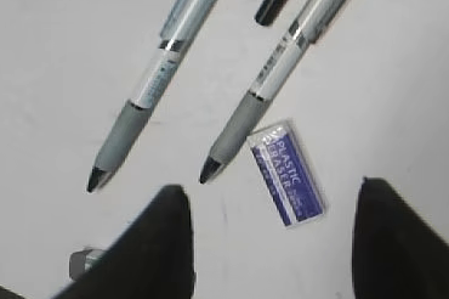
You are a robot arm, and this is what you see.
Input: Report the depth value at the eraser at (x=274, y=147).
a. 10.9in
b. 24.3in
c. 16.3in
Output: a. 10.9in
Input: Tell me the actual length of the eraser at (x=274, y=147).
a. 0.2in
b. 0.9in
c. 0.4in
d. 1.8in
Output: d. 1.8in
